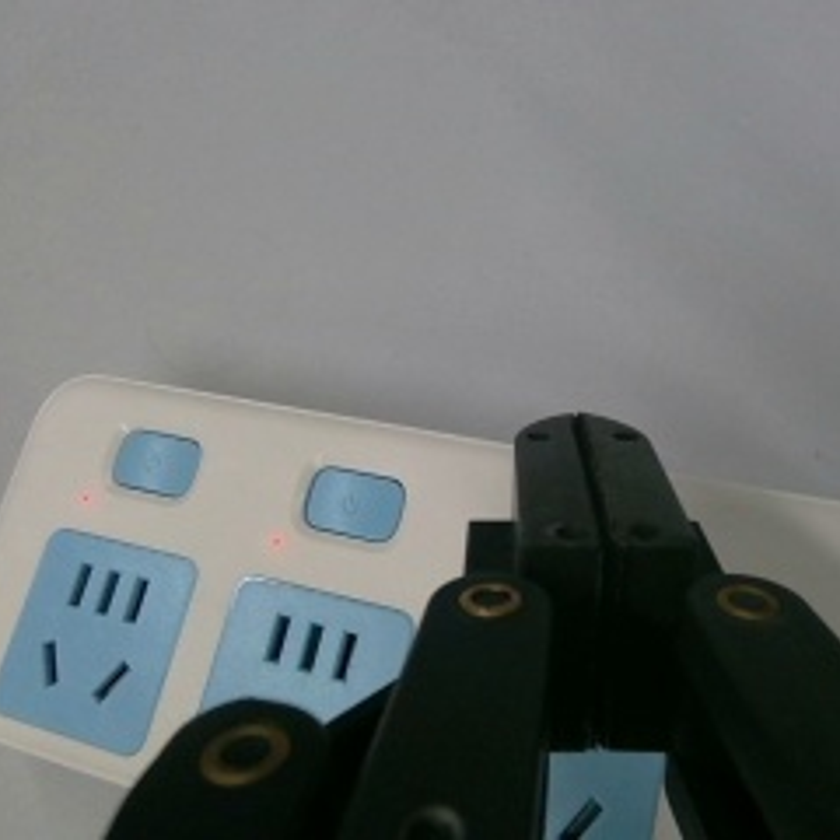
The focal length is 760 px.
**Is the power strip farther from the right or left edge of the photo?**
right

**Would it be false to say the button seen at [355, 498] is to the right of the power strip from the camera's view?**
no

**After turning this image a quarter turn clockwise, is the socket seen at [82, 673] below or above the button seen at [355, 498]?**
above

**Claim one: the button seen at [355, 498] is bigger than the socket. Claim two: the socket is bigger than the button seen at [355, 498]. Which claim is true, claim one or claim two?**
claim two

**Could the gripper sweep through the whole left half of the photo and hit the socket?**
yes

